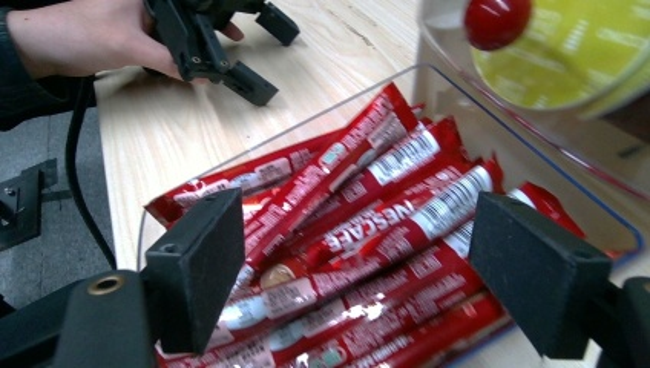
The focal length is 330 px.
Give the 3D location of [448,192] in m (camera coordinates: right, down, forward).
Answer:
(0.046, 0.003, 0.123)

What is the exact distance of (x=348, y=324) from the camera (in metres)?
0.12

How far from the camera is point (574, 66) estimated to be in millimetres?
95

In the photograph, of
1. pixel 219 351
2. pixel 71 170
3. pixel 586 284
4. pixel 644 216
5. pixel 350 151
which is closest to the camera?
pixel 586 284

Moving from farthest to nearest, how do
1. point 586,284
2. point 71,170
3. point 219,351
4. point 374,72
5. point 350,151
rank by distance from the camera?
point 71,170 → point 374,72 → point 350,151 → point 219,351 → point 586,284

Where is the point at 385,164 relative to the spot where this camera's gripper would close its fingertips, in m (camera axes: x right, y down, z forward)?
(0.019, -0.015, 0.042)

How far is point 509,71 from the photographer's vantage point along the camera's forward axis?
0.365ft

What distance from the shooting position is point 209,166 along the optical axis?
0.25 meters

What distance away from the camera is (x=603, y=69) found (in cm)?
9.0

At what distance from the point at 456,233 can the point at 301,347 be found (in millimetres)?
69

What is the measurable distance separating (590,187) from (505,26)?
0.06 metres

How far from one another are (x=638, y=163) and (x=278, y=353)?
4.86 inches

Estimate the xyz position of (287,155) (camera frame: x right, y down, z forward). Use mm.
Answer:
(-18, -14, 165)

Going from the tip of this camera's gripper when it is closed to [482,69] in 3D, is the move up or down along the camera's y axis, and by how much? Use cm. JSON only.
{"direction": "up", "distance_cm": 4.8}

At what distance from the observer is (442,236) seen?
0.12 m

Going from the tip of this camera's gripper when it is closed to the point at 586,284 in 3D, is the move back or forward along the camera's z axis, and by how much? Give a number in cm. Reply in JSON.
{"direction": "back", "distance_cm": 5.1}

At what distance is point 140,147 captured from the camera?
27.3 cm

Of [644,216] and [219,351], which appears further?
[219,351]

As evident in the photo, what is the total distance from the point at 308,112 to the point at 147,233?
0.502ft

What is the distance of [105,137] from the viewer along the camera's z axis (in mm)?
287

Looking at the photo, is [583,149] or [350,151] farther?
[350,151]

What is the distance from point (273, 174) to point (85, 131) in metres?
1.50

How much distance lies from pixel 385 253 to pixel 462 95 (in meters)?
0.09

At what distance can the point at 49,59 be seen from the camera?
0.819 ft

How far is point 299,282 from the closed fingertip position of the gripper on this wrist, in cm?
3.2

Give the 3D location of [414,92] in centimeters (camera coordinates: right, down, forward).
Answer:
(5.1, -5.1, 18.8)

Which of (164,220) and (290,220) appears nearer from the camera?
(290,220)
